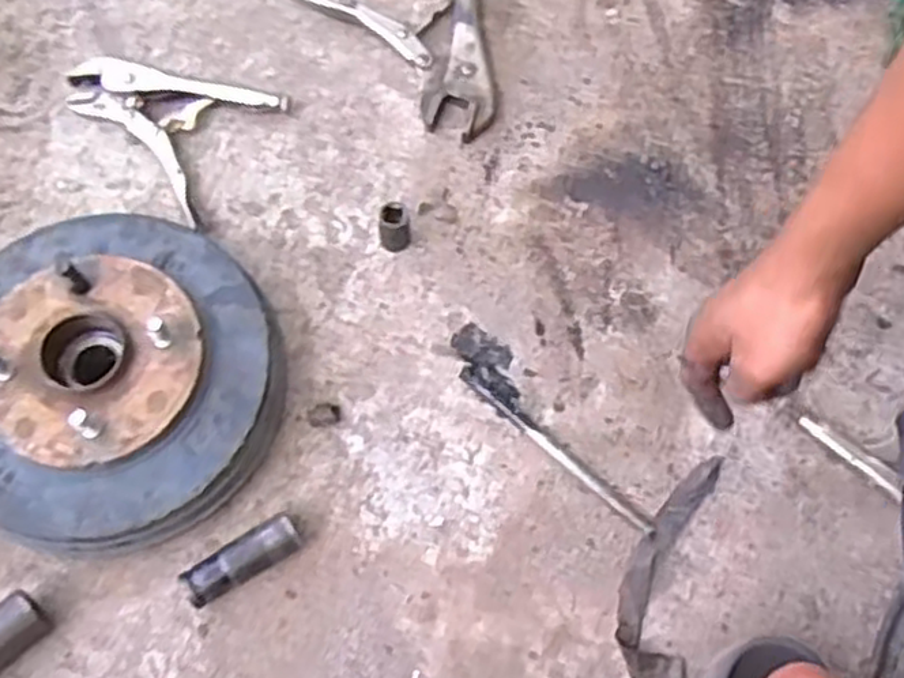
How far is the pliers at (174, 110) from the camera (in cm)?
72.0
